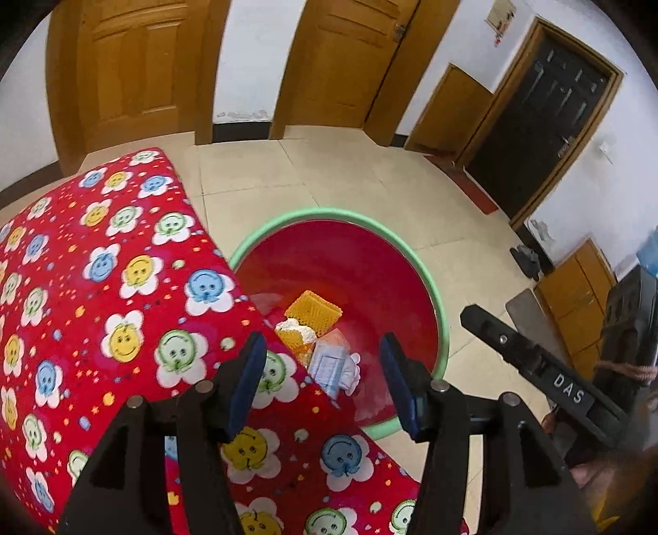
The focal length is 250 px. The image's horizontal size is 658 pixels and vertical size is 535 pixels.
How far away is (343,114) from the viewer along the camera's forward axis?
1677mm

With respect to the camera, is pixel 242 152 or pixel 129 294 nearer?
pixel 129 294

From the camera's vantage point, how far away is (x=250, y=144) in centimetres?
130.0

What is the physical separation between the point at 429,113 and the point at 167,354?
7.195 feet

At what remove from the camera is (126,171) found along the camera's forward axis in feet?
0.69

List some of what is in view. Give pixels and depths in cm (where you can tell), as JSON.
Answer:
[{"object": "capsule box", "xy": [329, 364], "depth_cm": 38.7}, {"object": "flowered tablecloth", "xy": [103, 268]}, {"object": "red bin", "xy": [362, 222], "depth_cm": 29.5}]

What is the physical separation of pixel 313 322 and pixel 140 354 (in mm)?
331

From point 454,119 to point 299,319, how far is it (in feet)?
7.36

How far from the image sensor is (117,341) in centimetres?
12.3

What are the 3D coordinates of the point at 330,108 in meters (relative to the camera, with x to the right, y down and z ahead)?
(0.031, -1.203, 1.588)

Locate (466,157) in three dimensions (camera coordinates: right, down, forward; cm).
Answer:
(138.9, -113.5, 203.9)

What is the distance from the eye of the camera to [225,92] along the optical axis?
0.99m

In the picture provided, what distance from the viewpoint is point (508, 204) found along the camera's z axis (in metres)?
1.88

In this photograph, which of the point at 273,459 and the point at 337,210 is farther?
the point at 337,210

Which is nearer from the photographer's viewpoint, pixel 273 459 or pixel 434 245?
pixel 273 459

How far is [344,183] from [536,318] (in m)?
1.48

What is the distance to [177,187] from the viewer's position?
0.22 meters

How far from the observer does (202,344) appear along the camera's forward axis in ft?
0.47
